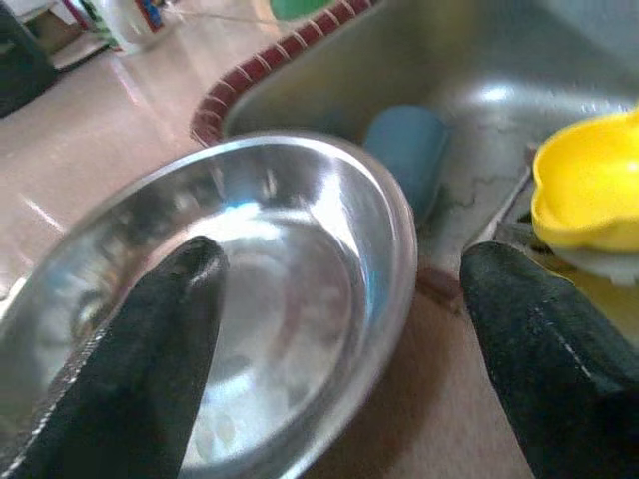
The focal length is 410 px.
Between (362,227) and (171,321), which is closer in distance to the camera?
(171,321)

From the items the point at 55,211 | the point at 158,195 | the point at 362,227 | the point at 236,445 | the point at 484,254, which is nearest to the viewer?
the point at 484,254

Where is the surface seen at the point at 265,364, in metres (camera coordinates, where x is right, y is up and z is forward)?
(-0.018, -0.045, 0.136)

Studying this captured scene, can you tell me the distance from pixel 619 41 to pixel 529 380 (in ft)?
1.241

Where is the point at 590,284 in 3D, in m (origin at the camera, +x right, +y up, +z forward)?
(0.192, -0.037, 0.280)

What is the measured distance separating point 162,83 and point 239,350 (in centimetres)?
31.7

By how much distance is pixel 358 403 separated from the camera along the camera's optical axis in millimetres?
88

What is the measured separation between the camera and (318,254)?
0.509 ft

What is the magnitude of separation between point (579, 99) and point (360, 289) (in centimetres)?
36.1

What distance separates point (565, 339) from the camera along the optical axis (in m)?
0.061

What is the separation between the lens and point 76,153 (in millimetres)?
328

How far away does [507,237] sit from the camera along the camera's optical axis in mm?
331

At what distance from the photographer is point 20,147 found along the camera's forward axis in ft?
1.295

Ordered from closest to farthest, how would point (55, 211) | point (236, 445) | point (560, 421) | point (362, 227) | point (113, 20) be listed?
point (560, 421) < point (236, 445) < point (362, 227) < point (55, 211) < point (113, 20)

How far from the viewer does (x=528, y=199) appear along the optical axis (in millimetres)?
346

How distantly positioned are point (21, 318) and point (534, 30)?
44.2 centimetres

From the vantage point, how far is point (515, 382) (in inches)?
2.89

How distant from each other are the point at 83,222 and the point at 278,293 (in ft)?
0.292

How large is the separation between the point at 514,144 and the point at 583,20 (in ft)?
0.368

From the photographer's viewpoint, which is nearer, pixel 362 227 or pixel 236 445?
pixel 236 445

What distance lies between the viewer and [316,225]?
162mm

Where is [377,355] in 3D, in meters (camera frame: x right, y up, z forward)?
(0.014, -0.029, 0.093)

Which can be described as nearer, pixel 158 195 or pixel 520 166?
pixel 158 195
